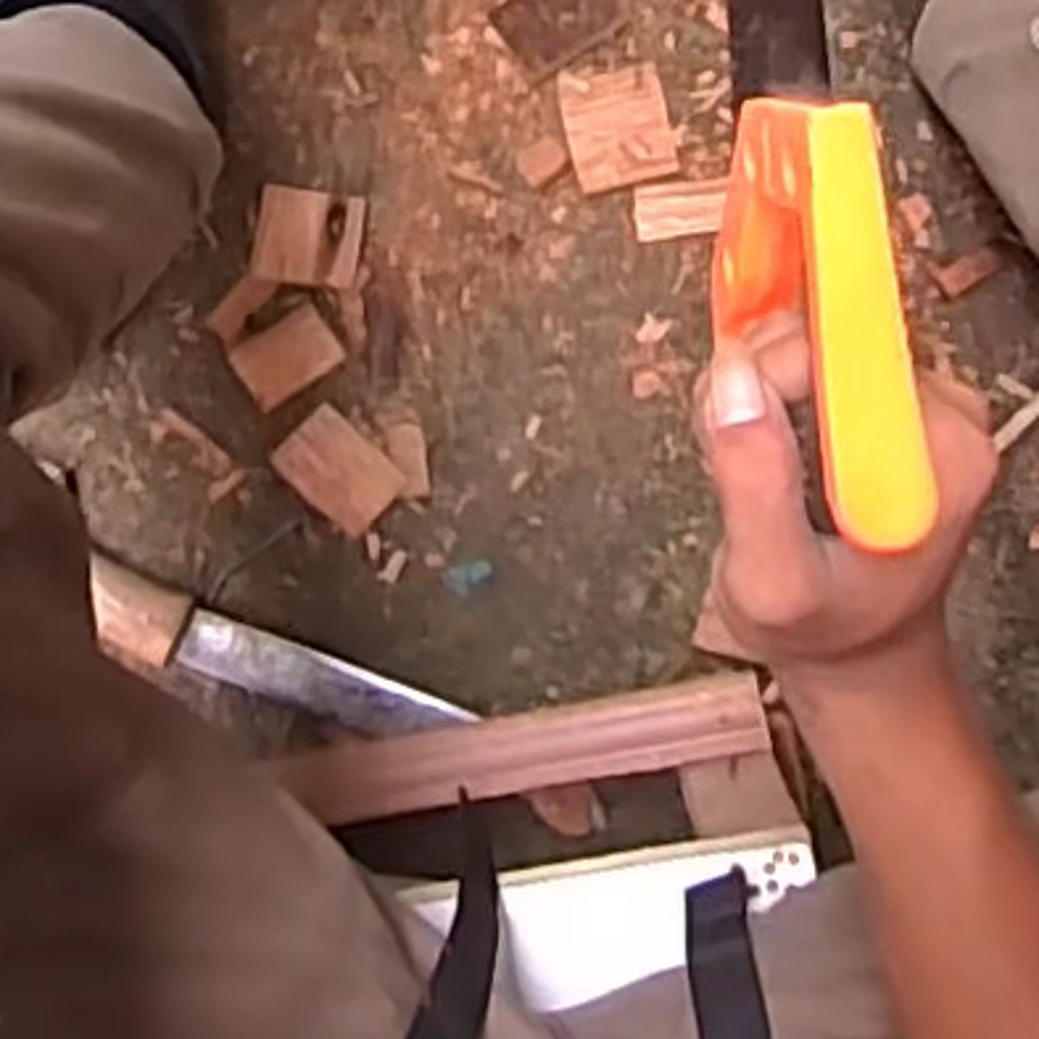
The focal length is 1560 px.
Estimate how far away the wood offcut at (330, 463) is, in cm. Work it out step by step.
Edges: (296, 427), (383, 515)
Actual size ≈ 6.4 cm
Size in the image = √((383 − 296)² + (515 − 427)²) = 124 px
Depth = focal length × actual size ÷ size in the image = 1560 × 6.4 ÷ 124 = 80.5 cm
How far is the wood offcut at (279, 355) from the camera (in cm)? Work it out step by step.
Edges: (243, 386), (331, 327)
Actual size ≈ 5.5 cm
Size in the image = √((331 − 243)² + (386 − 327)²) = 106 px
Depth = focal length × actual size ÷ size in the image = 1560 × 5.5 ÷ 106 = 80.9 cm
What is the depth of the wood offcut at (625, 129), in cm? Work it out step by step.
Edges: (605, 71), (633, 185)
Actual size ≈ 6.1 cm
Size in the image = √((633 − 605)² + (185 − 71)²) = 117 px
Depth = focal length × actual size ÷ size in the image = 1560 × 6.1 ÷ 117 = 81.3 cm
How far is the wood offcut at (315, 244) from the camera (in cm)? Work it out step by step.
Edges: (254, 230), (362, 247)
Actual size ≈ 5.6 cm
Size in the image = √((362 − 254)² + (247 − 230)²) = 109 px
Depth = focal length × actual size ÷ size in the image = 1560 × 5.6 ÷ 109 = 80.1 cm
